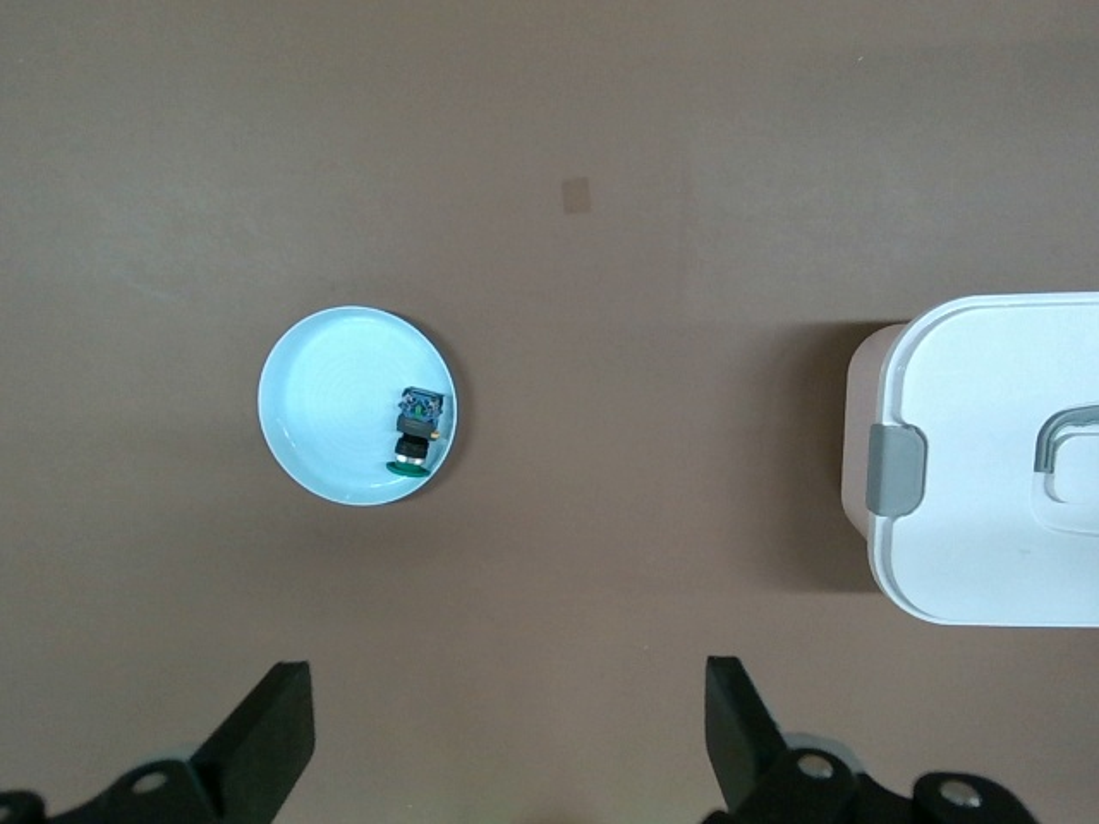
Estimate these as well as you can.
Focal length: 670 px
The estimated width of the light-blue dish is 182 millimetres.
